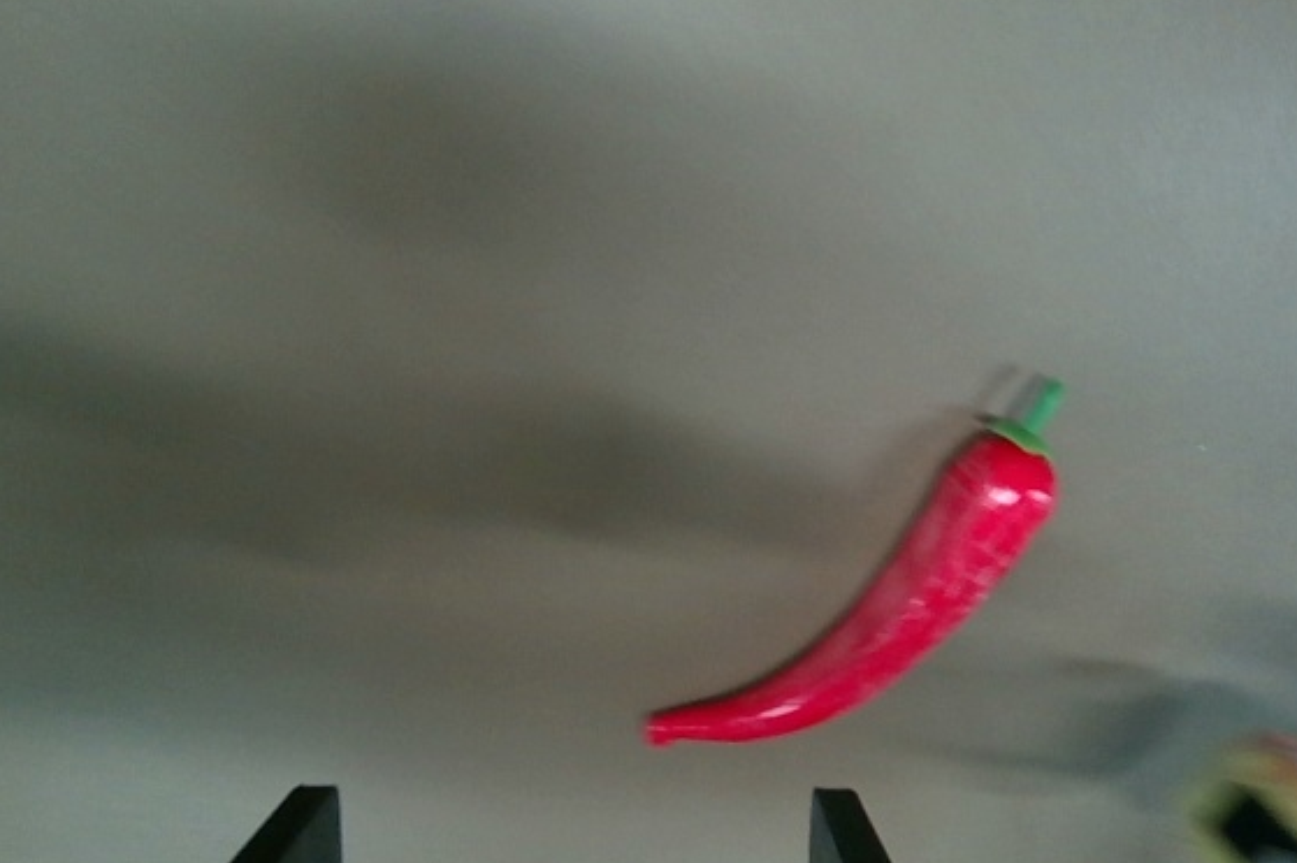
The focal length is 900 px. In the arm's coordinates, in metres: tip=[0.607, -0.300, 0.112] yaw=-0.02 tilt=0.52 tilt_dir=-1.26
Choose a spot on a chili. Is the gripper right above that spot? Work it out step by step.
Chili: at (880, 606)
Where the gripper would land: (521, 486)
Error right in the image ~ 0.113 m
Error up in the image ~ -0.060 m
Image right, in the arm's axes = (cos(yaw), sin(yaw)) = (cos(-0.02), sin(-0.02)) = (1.000, -0.020)
Image up, in the arm's axes = (-sin(yaw), cos(yaw)) = (0.020, 1.000)
Move = error right * image right + error up * image up = 0.113 * (1.000, -0.020) + (-0.060) * (0.020, 1.000) = (0.112, -0.062) m
Target = tip + move = (0.607, -0.300) + (0.112, -0.062) = (0.719, -0.362) m
Length of the move = sqrt(0.112**2 + (-0.062)**2) = 0.128 m
Lined up (within 0.02 m)? 0.128 >= 0.02, so no
